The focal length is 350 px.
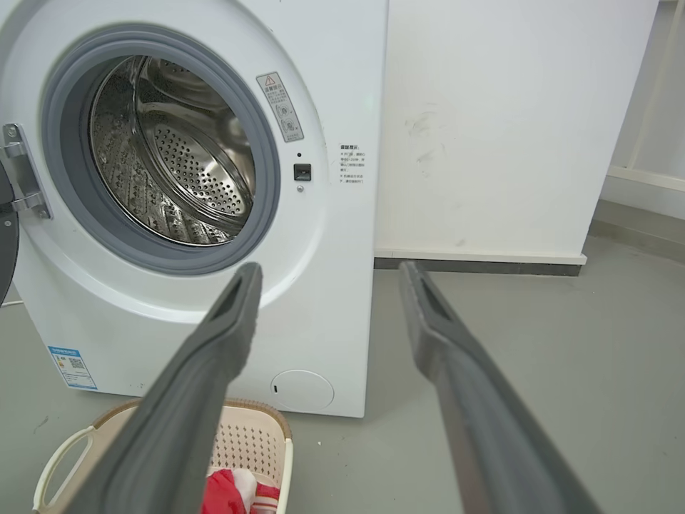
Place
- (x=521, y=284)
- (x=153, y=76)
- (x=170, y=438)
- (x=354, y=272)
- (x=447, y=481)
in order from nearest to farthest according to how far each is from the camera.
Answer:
(x=170, y=438)
(x=354, y=272)
(x=447, y=481)
(x=153, y=76)
(x=521, y=284)

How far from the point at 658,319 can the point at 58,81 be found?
55.06 inches

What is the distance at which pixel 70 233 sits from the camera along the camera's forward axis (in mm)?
533

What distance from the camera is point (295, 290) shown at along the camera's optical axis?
52.7 cm

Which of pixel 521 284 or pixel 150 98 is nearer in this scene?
pixel 150 98

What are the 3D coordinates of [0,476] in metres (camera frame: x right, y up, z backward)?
(-0.601, -0.388, -0.561)

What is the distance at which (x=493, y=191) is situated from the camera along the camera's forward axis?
1.041 metres

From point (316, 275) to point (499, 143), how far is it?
73.9 cm

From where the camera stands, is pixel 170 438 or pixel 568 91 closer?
pixel 170 438

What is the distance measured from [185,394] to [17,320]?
1.259m

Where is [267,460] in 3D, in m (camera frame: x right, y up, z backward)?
(-0.119, -0.323, -0.553)

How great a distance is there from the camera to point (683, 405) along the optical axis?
2.375ft

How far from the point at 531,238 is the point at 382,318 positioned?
1.769 ft

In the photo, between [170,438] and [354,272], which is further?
[354,272]

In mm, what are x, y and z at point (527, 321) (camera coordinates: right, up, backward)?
(492, -172, -960)

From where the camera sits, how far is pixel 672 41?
3.753ft

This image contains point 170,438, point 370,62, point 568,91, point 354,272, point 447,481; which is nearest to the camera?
point 170,438

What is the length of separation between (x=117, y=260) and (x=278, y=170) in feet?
1.039

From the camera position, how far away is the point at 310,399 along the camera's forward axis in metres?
0.645

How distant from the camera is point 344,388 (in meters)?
0.625

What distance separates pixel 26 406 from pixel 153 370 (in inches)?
13.23

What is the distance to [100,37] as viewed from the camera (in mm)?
398

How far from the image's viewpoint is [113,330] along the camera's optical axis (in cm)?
59.8
